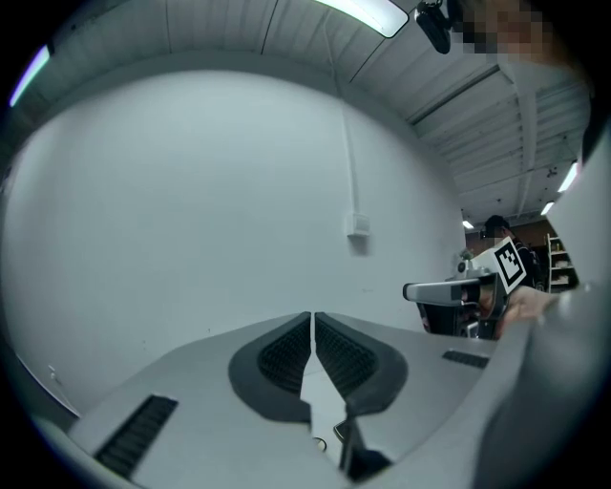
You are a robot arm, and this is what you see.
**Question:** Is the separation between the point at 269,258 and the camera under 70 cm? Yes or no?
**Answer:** Yes.

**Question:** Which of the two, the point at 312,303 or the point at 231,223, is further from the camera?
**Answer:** Probably the point at 312,303.

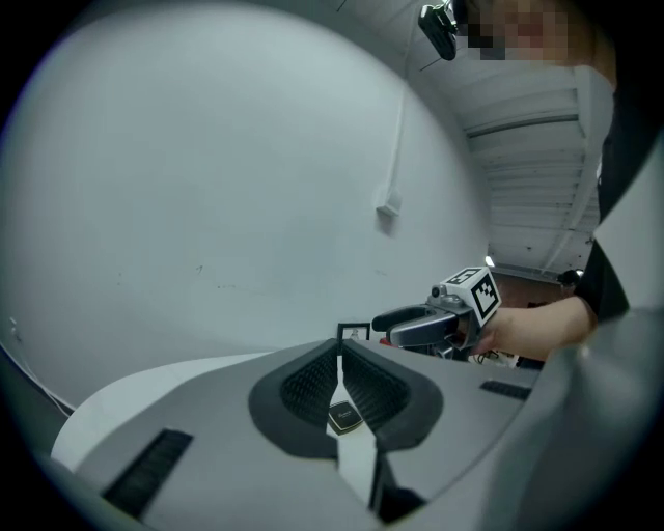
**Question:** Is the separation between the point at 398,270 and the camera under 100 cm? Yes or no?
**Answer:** Yes.

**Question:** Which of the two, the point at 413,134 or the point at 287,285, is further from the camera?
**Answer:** Probably the point at 413,134.

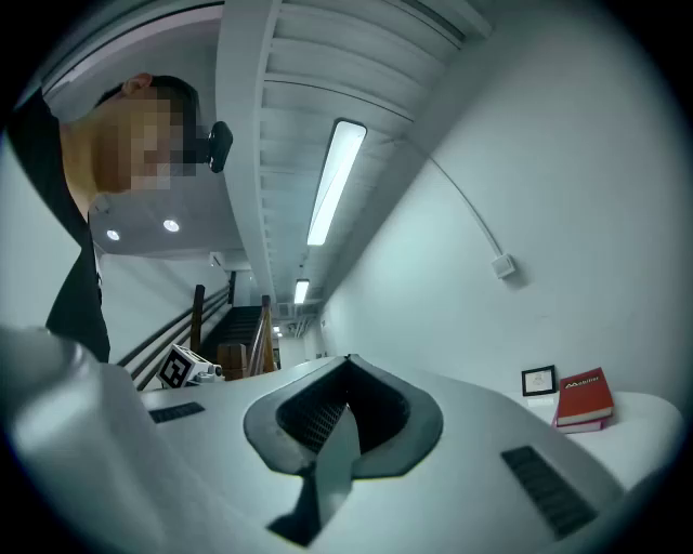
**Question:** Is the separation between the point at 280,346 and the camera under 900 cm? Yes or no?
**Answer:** Yes.

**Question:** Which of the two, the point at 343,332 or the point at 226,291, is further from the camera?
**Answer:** Probably the point at 226,291.

